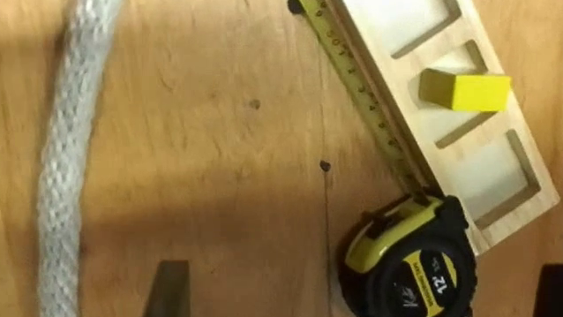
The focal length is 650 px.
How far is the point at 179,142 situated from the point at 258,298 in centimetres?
8.7

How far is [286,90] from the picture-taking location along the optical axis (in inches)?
11.74

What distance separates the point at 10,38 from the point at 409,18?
0.174 m

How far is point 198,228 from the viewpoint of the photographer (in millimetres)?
300

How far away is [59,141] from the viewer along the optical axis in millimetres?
263

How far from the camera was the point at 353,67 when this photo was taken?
0.298 m

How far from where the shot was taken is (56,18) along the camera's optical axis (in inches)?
10.51

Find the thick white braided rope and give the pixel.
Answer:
[62,196]

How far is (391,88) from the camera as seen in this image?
0.299 metres

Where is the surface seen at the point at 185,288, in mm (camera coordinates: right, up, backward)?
(-21, -29, -142)

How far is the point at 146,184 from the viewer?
29.1 cm

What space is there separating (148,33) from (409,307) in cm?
16.9

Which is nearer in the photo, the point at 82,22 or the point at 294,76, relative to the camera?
the point at 82,22

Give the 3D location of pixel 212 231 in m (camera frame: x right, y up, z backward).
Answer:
(-0.033, -0.035, -0.302)

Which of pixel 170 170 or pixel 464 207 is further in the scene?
pixel 464 207

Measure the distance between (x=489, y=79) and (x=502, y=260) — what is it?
111 mm

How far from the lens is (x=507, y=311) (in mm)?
357

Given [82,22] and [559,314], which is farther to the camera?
[82,22]
